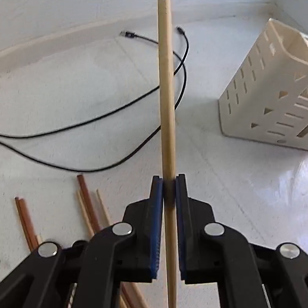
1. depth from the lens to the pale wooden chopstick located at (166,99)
Approximately 11.9 centimeters.
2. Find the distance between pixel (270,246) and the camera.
Approximately 28.6 centimeters.
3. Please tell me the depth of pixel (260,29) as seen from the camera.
Approximately 53.8 centimeters.
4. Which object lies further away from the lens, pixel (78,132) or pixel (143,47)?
Pixel (143,47).
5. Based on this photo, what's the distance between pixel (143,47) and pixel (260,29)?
Approximately 36.7 centimeters.
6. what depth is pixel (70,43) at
Approximately 36.0 centimeters.
